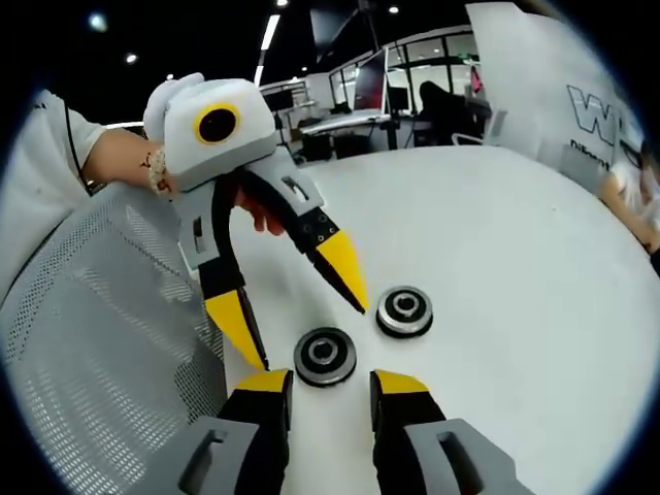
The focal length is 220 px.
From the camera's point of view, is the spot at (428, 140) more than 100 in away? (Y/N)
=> N
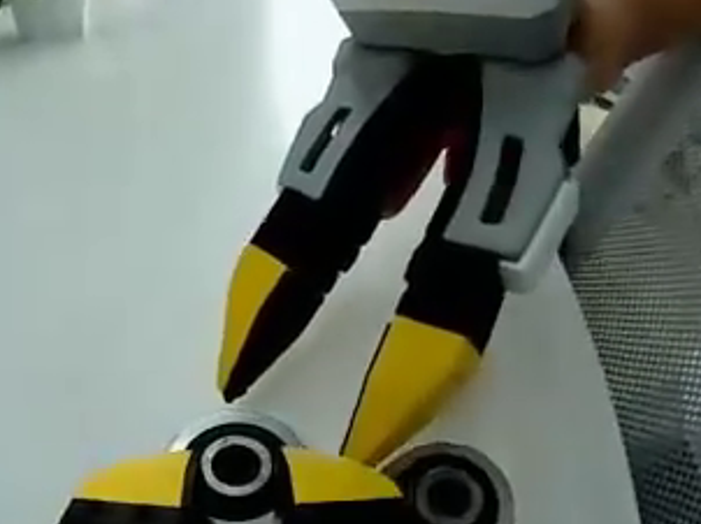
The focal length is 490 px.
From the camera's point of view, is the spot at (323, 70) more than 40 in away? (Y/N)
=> N
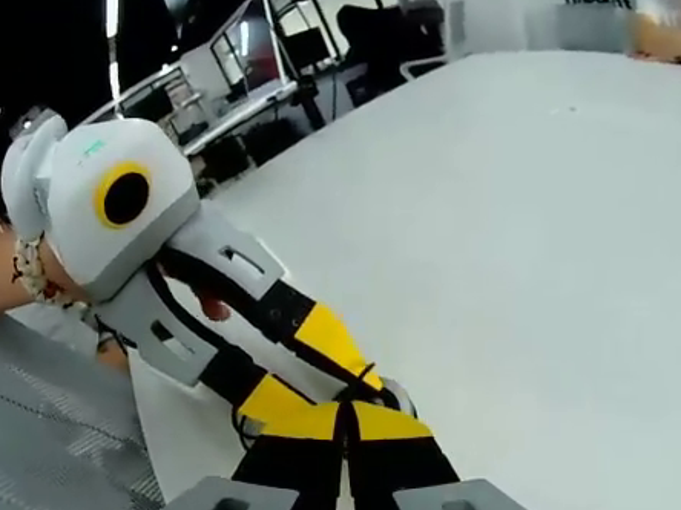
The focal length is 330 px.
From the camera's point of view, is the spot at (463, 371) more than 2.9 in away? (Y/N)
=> Y
